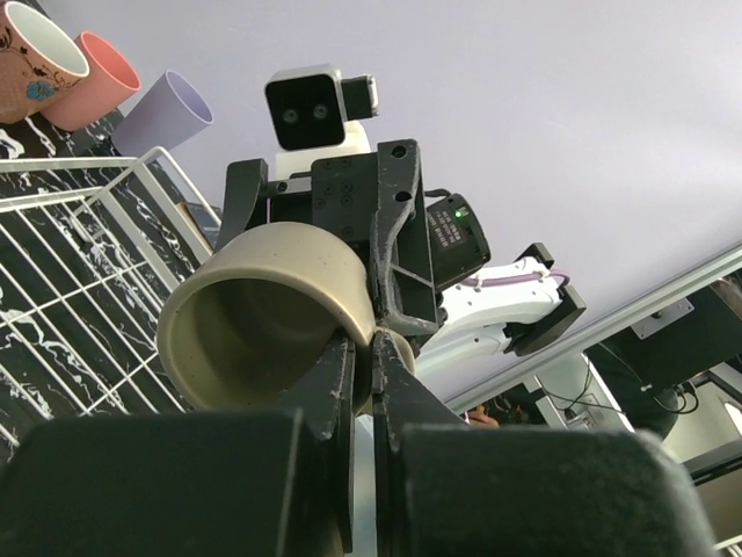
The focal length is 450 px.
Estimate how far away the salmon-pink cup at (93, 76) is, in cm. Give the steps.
Actual size ≈ 12.1 cm
Opposite edges: (49, 121), (118, 52)
Size in the image = √((118 - 49)² + (121 - 52)²) = 98 px
Depth = focal length × actual size / size in the image = 450 × 12.1 / 98 = 55.6 cm
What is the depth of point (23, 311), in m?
0.384
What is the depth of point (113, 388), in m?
0.421
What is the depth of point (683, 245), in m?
0.766
